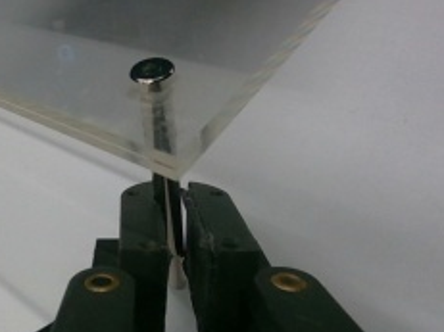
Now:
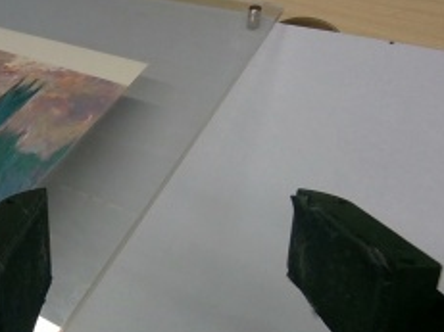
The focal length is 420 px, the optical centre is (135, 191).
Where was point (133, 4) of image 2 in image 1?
out of view
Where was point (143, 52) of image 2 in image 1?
out of view
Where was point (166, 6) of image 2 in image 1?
out of view
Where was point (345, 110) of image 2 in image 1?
out of view
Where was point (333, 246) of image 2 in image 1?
on the gripper
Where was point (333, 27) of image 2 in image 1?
out of view
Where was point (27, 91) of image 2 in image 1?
out of view
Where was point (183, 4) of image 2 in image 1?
out of view
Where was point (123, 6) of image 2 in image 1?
out of view
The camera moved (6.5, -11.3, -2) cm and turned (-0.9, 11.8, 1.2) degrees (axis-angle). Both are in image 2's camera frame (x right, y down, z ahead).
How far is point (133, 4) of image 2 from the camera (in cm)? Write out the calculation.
In image 1: out of view, so can't triangulate
Depth by eye ≈ 30.5 cm
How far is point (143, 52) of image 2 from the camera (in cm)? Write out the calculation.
In image 1: out of view, so can't triangulate
Depth by eye ≈ 27.4 cm
